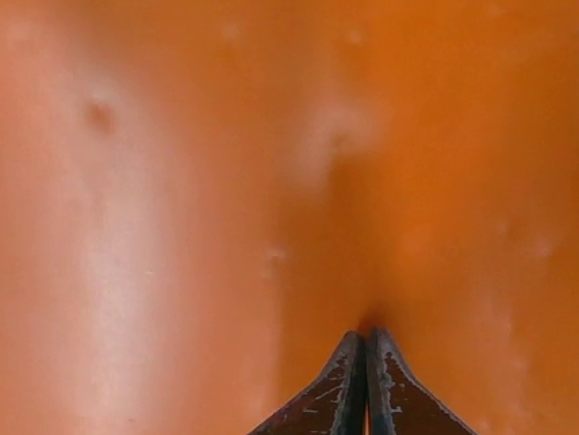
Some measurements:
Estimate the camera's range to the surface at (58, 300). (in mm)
Its depth is about 217 millimeters.

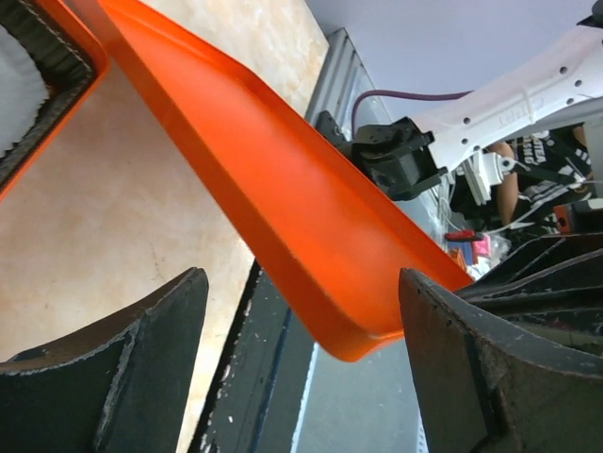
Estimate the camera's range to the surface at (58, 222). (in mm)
Its depth is about 260 millimeters.

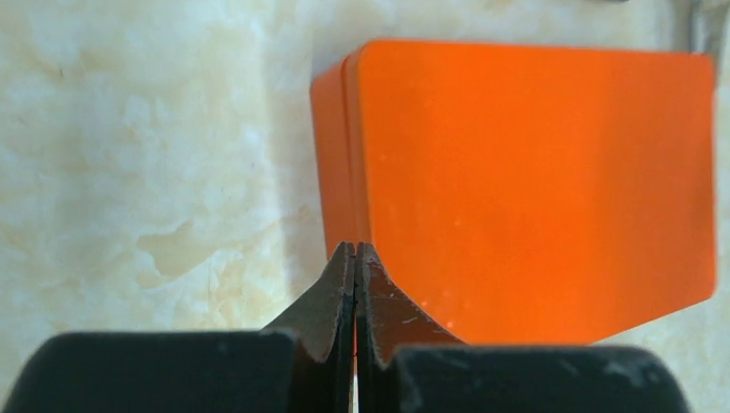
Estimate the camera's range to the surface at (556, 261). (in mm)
Its depth is about 294 millimeters.

